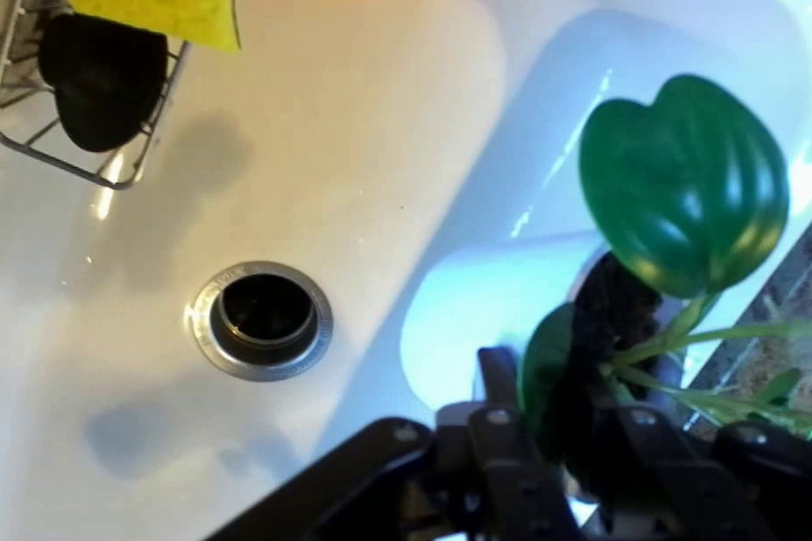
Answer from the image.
The drain near <259, 312>: how wide?
11.4 centimetres
